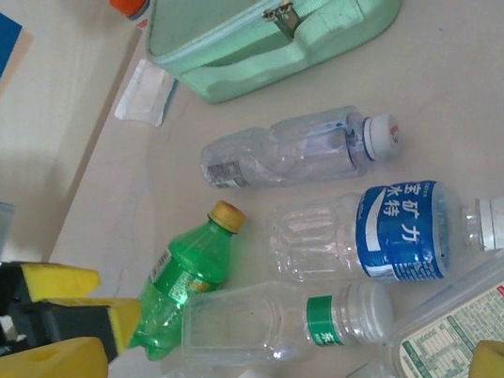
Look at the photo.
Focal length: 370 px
If a sheet were pulled sideways across the picture so it covered the yellow cap @ x=225, y=215 before the white-labelled bottle @ x=332, y=145, which side would it come from, left or right?
left
If I exchange the positions of the yellow cap @ x=225, y=215 and the white-labelled bottle @ x=332, y=145, which way does the yellow cap @ x=225, y=215 travel in this photo, right or left?
right
